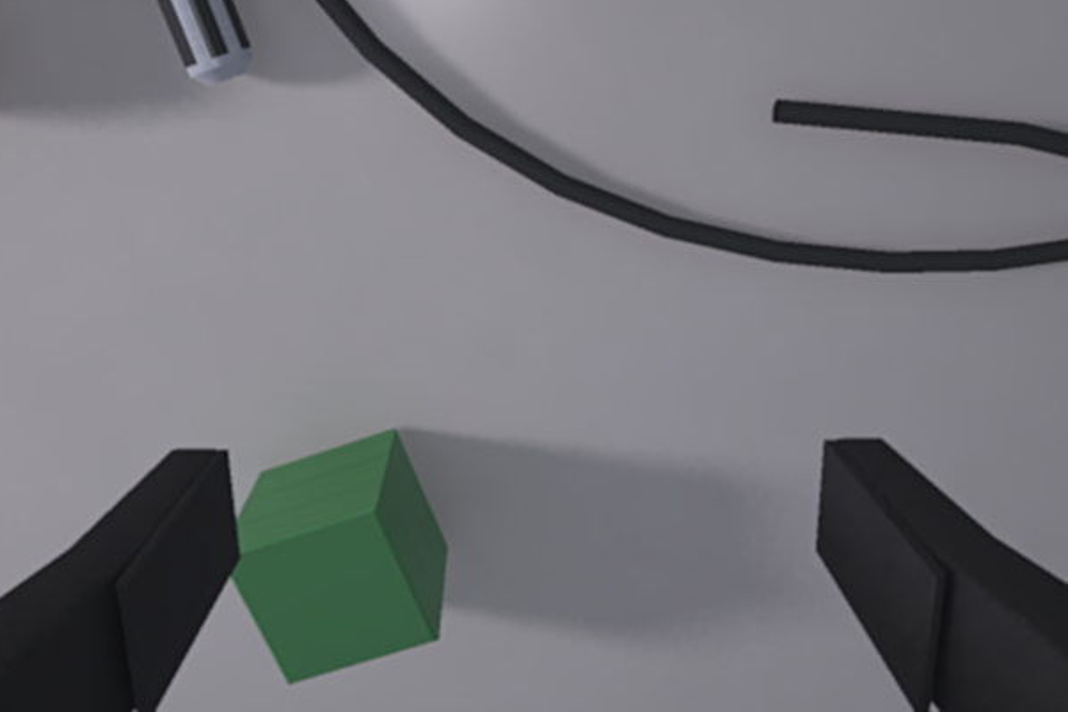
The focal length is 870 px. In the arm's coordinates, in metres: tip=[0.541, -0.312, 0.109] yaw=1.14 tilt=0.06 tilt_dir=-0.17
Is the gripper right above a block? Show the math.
Block: at (342, 558)
Where the gripper would land: (514, 287)
Gap right in the picture: about -0.041 m
Gap up in the picture: about -0.051 m
Picture right, in the arm's axes = (cos(yaw), sin(yaw)) = (cos(1.14), sin(1.14)) = (0.418, 0.909)
Picture up, in the arm's axes = (-sin(yaw), cos(yaw)) = (-0.909, 0.418)
Move = gap right * picture right + gap up * picture up = -0.041 * (0.418, 0.909) + (-0.051) * (-0.909, 0.418) = (0.029, -0.059) m
New position = tip + move = (0.541, -0.312) + (0.029, -0.059) = (0.570, -0.371) m
Length of the move = sqrt(0.029^2 + (-0.059)^2) = 0.066 m
Lined up (within 0.02 m)? 0.066 >= 0.02, so no
